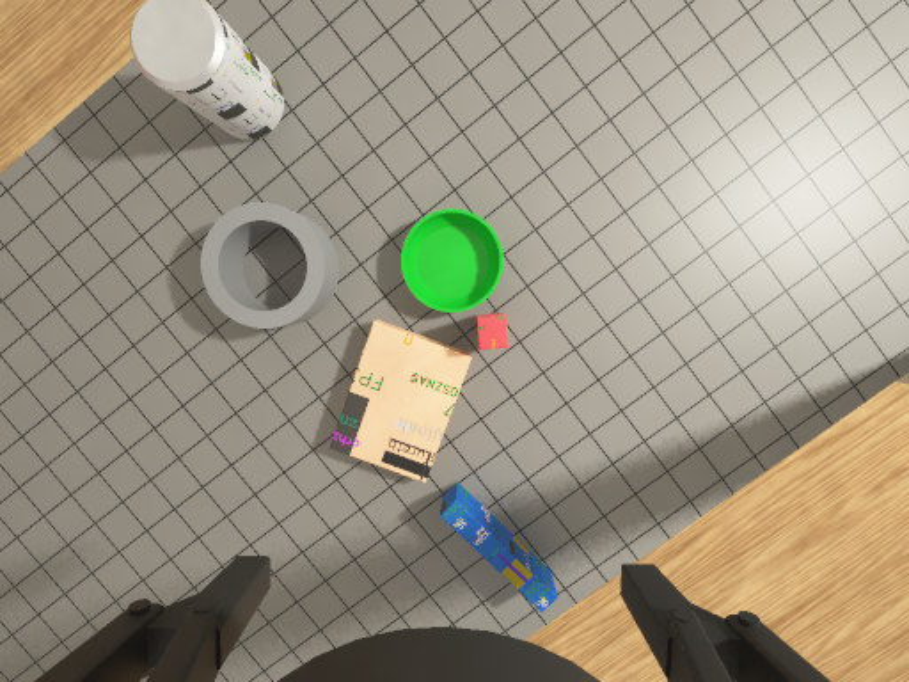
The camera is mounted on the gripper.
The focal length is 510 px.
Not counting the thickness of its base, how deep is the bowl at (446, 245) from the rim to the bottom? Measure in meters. 0.021 m
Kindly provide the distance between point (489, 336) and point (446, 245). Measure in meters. 0.101 m
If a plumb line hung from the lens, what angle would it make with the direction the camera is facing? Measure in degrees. 6 degrees
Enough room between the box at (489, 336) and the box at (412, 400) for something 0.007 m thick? yes
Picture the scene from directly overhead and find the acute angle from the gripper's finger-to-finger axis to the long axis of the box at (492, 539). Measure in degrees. 43 degrees
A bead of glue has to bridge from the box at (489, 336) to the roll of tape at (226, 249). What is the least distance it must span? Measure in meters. 0.133 m
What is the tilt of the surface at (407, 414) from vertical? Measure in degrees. 90 degrees
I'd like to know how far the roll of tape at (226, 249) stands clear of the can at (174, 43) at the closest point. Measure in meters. 0.065 m
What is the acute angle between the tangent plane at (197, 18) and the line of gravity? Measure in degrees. 89 degrees
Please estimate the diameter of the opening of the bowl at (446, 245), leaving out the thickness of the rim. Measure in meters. 0.084 m
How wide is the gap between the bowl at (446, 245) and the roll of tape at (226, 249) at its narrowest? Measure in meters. 0.062 m
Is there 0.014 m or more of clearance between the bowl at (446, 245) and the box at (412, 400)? yes
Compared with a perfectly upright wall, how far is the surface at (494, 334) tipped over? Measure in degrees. 90 degrees
